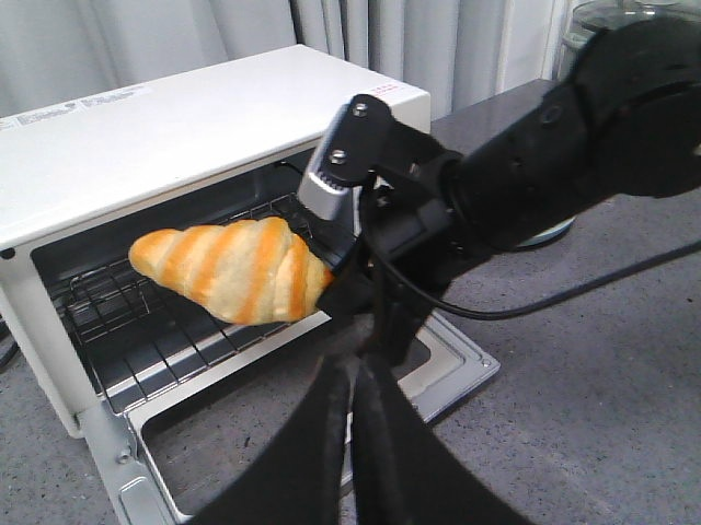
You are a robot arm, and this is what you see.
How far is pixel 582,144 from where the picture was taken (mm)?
236 mm.

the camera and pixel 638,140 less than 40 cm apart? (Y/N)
Y.

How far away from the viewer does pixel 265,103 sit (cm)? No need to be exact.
45 cm.

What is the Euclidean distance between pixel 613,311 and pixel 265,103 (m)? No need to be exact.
0.38 m.

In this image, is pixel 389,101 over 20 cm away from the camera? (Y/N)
Y.

